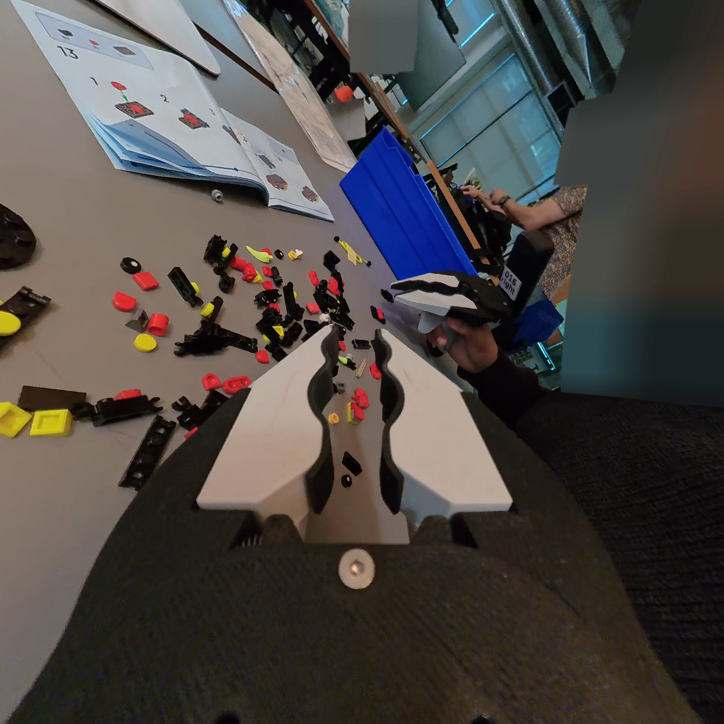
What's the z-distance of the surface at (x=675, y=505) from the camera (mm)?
194

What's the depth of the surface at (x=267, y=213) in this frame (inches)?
10.9

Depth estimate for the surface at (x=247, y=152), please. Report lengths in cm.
28.8

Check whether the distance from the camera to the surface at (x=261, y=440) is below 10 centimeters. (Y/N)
Y

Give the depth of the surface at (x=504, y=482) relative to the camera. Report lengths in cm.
6.9

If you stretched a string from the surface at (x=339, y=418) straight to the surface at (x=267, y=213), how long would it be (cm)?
19.7

